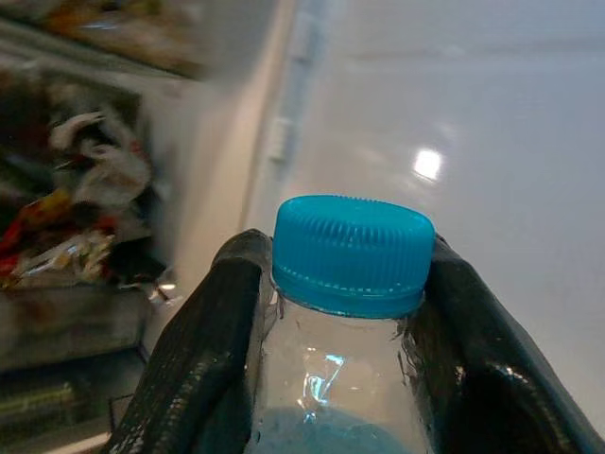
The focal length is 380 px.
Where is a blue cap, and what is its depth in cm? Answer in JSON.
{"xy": [352, 250], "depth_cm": 6.4}
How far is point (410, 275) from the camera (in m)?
0.066
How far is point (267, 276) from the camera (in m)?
0.073
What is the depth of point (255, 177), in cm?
36.3
